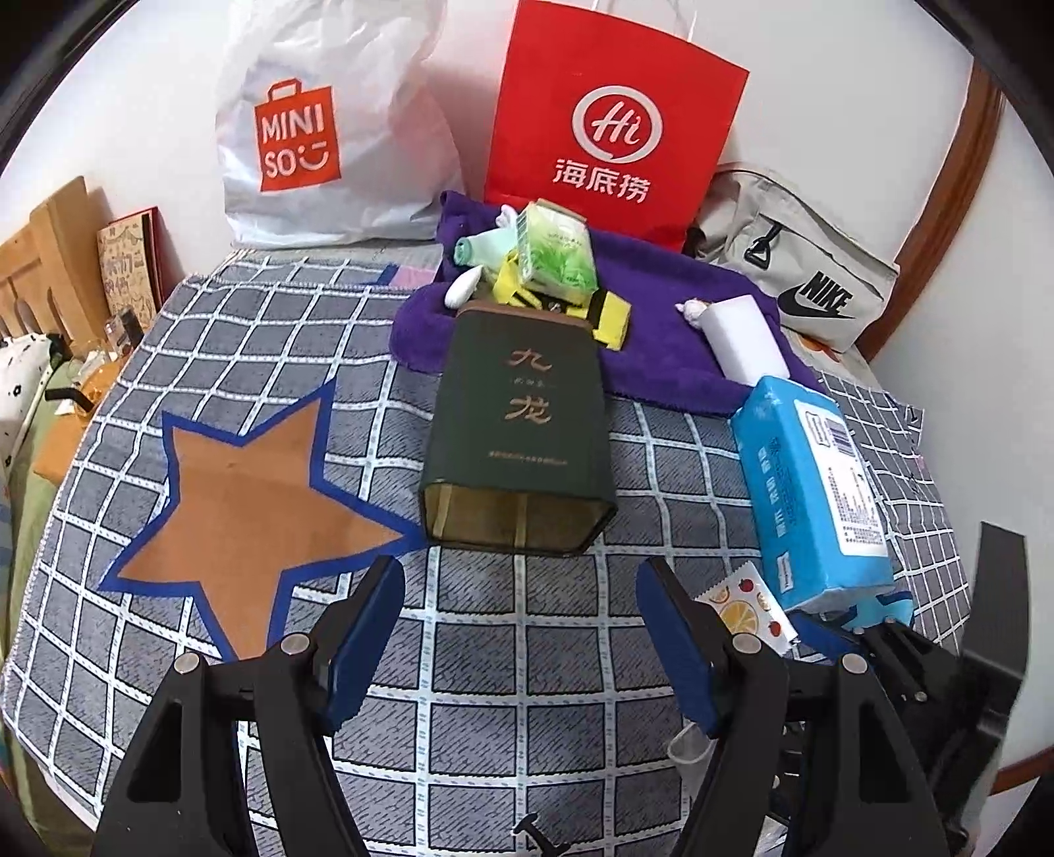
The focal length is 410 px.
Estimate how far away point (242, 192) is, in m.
0.252
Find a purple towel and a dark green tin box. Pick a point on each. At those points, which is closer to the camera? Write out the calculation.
Purple towel: at (659, 316), depth ~ 34.9 cm
Dark green tin box: at (520, 422), depth ~ 16.7 cm
Comparison: 16.7 < 34.9
Closer to the camera: dark green tin box
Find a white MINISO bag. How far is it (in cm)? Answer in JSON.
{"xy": [316, 138], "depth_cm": 21.4}
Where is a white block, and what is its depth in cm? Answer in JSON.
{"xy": [744, 336], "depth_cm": 28.1}
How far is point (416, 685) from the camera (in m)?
0.153
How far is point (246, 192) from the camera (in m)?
0.251
